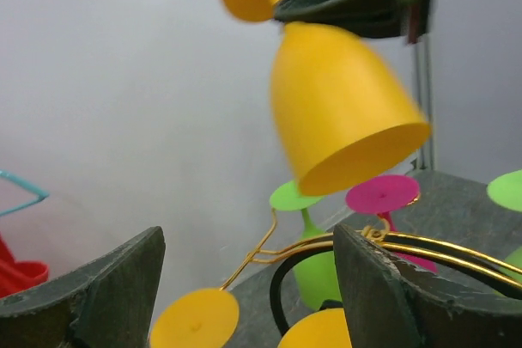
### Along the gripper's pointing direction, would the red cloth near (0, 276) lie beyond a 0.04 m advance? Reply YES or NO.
YES

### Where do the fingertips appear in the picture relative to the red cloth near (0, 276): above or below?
above

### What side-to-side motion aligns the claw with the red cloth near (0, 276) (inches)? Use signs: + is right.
-10.7

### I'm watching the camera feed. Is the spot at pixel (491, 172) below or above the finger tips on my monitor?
above

